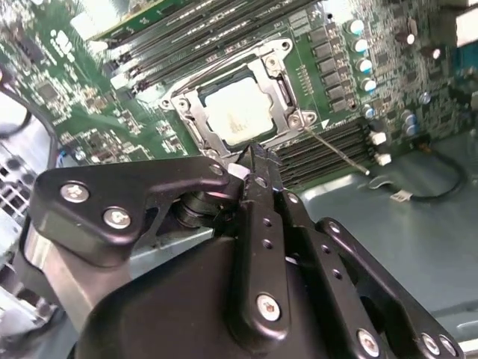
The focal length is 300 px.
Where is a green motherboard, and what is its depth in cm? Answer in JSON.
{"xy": [131, 78], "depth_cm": 20.2}
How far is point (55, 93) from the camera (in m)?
0.215
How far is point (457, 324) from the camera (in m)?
0.138
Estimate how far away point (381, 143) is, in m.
0.220
